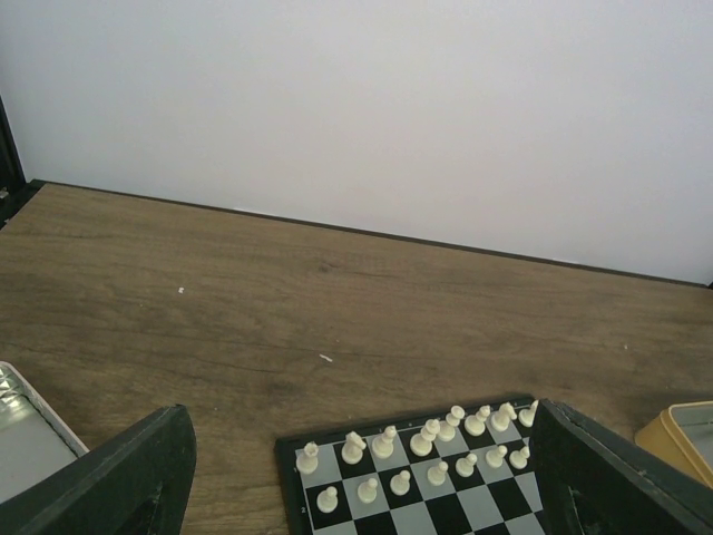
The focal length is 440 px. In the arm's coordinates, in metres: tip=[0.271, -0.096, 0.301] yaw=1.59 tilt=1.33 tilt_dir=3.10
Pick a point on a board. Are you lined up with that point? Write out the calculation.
Board: pixel (494, 502)
Going straight down, the gripper lands: below the image
Offset right in the image ≈ 0.181 m
Offset up in the image ≈ 0.112 m
Image right, in the arm's axes = (cos(yaw), sin(yaw)) = (cos(1.59), sin(1.59)) = (-0.019, 1.000)
Image up, in the arm's axes = (-sin(yaw), cos(yaw)) = (-1.000, -0.019)
Move = offset right * image right + offset up * image up = 0.181 * (-0.019, 1.000) + 0.112 * (-1.000, -0.019) = (-0.115, 0.179) m
New position = tip + move = (0.271, -0.096) + (-0.115, 0.179) = (0.156, 0.083) m
Distance to move = sqrt((-0.115)^2 + 0.179^2) = 0.213 m
Lined up (within 0.02 m)? 0.213 >= 0.02, so no
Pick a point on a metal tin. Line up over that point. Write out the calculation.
Metal tin: pixel (38, 445)
Going straight down, the gripper lands: below the image
Offset right in the image ≈ -0.194 m
Offset up in the image ≈ 0.127 m
Image right, in the arm's axes = (cos(yaw), sin(yaw)) = (cos(1.59), sin(1.59)) = (-0.019, 1.000)
Image up, in the arm's axes = (-sin(yaw), cos(yaw)) = (-1.000, -0.019)
Move = offset right * image right + offset up * image up = -0.194 * (-0.019, 1.000) + 0.127 * (-1.000, -0.019) = (-0.123, -0.196) m
New position = tip + move = (0.271, -0.096) + (-0.123, -0.196) = (0.148, -0.292) m
Distance to move = sqrt((-0.123)^2 + (-0.196)^2) = 0.231 m
Already lined up (within 0.02 m)? 0.231 >= 0.02, so no
